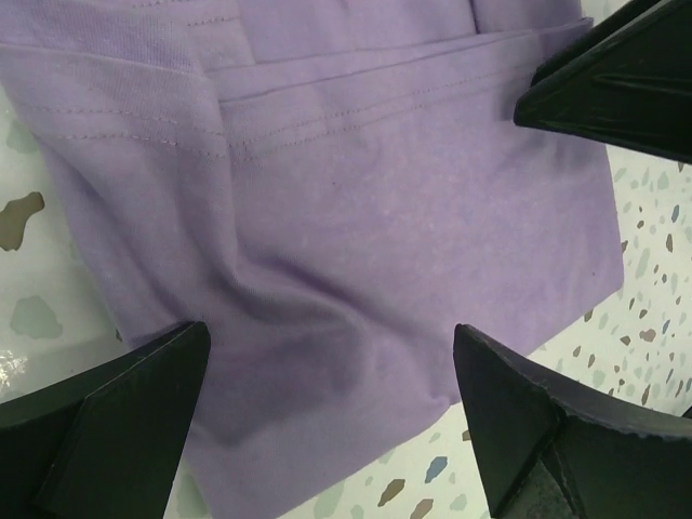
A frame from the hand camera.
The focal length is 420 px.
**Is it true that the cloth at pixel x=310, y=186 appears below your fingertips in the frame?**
no

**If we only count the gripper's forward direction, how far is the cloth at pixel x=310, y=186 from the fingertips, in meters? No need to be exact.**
0.05 m

